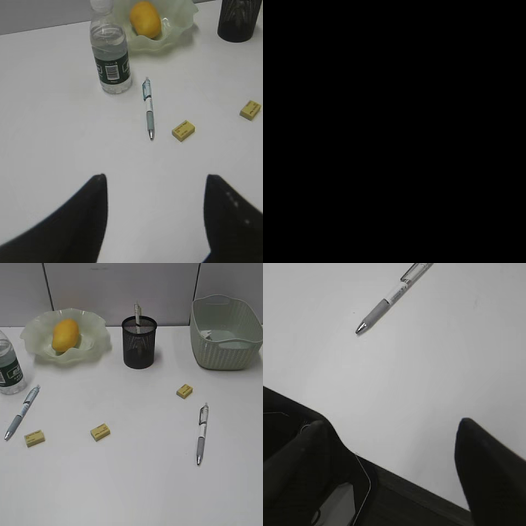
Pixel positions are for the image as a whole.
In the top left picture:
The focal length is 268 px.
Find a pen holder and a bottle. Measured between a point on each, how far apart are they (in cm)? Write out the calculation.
Pen holder: pixel (239, 19), depth ≈ 56.5 cm
Bottle: pixel (110, 55), depth ≈ 44.0 cm
Offset in the image plane ≈ 27.2 cm
Depth offset = 56.5 - 44.0 = 12.5 cm
Distance = √(offset in the image plane² + depth offset²) = √(27.2² + 12.5²) = 29.9 cm
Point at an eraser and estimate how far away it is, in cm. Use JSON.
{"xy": [183, 130], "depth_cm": 42.6}
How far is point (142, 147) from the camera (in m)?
0.422
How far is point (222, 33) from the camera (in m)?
0.600
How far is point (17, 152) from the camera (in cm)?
42.7
